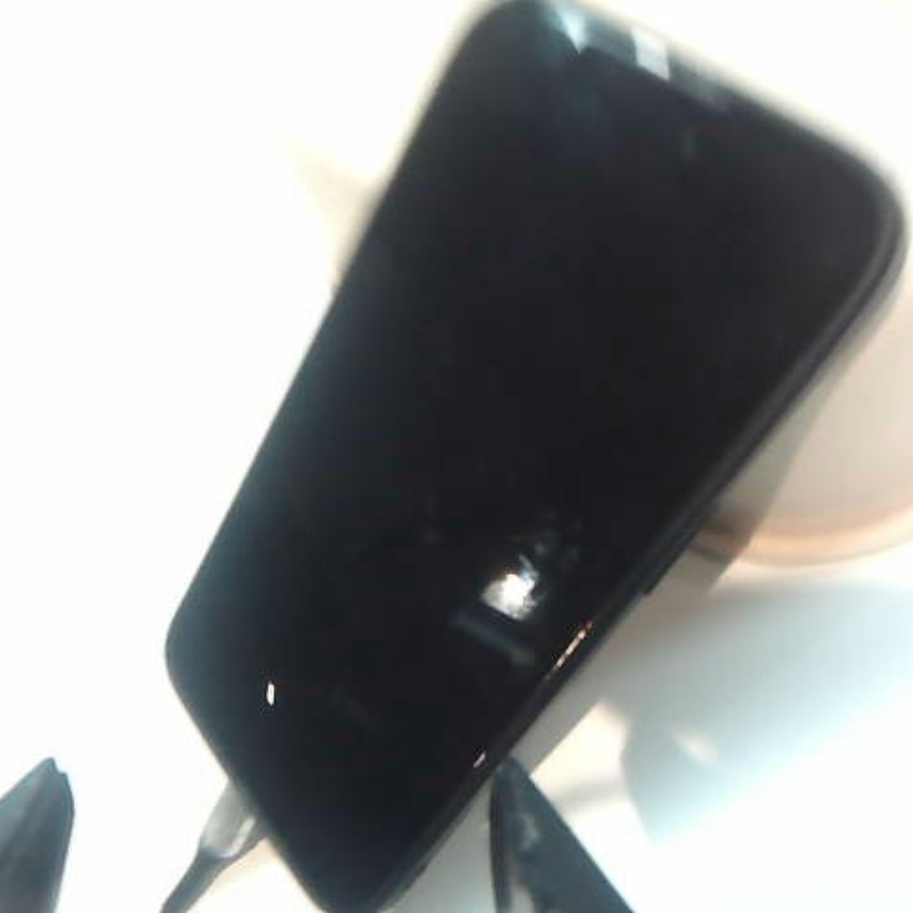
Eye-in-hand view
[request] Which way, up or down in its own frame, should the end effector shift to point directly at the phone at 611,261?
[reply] up
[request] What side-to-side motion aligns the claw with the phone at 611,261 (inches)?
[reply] right by 1.7
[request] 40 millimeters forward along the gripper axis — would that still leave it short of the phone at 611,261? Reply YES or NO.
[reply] YES
